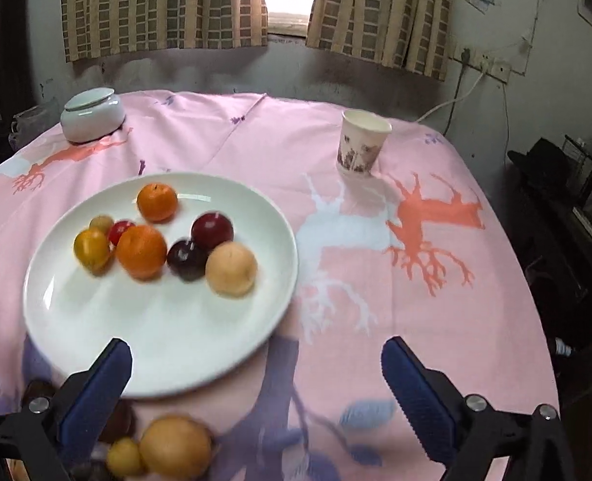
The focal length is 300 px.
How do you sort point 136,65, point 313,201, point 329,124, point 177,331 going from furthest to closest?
point 136,65, point 329,124, point 313,201, point 177,331

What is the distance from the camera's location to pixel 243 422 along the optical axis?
17.4 centimetres

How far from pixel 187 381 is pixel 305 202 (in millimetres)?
251

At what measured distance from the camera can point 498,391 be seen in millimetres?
191

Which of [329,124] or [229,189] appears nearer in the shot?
[229,189]

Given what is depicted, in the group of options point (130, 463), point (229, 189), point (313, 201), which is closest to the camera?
point (130, 463)

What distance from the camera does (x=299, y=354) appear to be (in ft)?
0.717

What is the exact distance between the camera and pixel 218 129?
1.605 feet

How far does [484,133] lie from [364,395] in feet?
3.893

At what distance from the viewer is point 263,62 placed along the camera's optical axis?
96.7cm

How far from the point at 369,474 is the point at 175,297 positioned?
0.678ft

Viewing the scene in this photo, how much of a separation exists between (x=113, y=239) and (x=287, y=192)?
21.3 cm

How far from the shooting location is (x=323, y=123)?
1.782 ft

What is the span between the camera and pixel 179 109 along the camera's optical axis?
1.825 feet

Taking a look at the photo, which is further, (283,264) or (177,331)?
(283,264)

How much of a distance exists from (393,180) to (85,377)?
0.425 metres

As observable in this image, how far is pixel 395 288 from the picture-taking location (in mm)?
270

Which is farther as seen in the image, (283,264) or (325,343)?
(283,264)

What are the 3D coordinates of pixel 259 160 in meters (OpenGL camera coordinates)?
(-0.051, 0.117, -0.424)

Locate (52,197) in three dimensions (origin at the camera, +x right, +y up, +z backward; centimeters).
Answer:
(-34.2, 6.8, -32.0)

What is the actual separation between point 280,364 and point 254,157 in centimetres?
31.2

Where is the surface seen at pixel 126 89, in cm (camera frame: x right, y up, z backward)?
(-72.2, 68.7, -104.8)

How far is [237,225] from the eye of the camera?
11.84 inches
